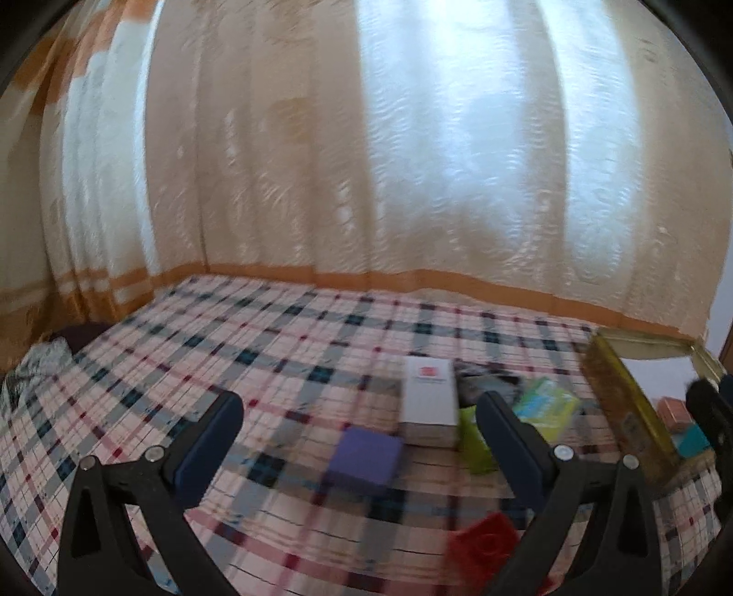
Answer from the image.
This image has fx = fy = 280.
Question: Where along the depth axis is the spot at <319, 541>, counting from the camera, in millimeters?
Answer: It's 119 mm away.

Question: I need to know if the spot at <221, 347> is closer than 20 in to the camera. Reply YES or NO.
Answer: YES

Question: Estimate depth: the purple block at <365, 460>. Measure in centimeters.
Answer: Somewhere near 15.3 cm.

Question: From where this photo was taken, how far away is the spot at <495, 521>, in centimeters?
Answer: Estimated at 10.6 cm.

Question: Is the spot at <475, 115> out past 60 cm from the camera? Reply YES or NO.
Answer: NO

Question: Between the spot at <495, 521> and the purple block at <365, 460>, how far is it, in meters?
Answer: I get 0.086 m.

